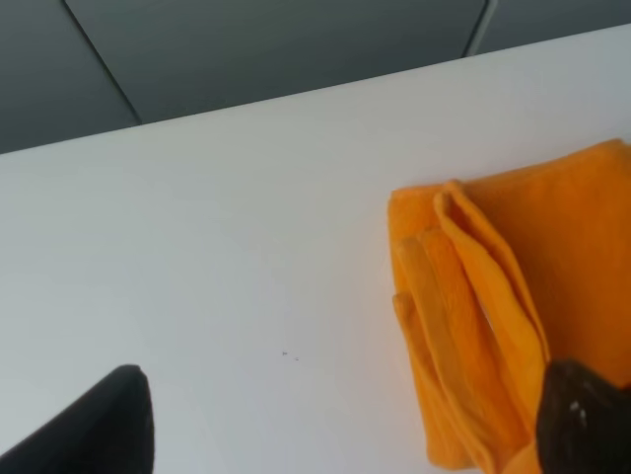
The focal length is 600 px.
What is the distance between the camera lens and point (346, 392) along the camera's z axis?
385 mm

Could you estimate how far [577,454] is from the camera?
93 millimetres

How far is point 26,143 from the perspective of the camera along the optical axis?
0.64 metres

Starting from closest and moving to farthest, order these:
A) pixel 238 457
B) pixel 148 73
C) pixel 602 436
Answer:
pixel 602 436 < pixel 238 457 < pixel 148 73

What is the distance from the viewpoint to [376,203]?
1.368ft

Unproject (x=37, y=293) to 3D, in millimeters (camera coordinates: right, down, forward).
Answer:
(-184, 40, 402)

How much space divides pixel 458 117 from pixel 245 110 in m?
0.15

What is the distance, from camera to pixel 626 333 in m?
0.35

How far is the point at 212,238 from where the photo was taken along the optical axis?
411 millimetres

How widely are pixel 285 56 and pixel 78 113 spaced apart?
0.22 m

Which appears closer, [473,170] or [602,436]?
[602,436]

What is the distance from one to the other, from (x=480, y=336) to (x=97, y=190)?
0.27 m

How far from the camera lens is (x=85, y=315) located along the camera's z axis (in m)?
0.40

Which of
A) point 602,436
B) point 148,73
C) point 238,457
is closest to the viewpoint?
point 602,436

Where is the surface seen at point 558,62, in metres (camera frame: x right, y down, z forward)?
(0.179, -0.125, 0.444)

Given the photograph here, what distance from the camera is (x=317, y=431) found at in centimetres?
37.9

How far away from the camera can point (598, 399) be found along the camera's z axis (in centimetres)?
8.8

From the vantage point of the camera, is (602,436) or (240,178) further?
(240,178)

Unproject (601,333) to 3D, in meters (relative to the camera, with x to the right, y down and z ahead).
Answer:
(0.166, 0.057, 0.349)

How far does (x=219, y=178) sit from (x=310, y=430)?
0.18 metres

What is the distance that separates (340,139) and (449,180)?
85 mm

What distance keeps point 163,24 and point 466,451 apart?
397 millimetres
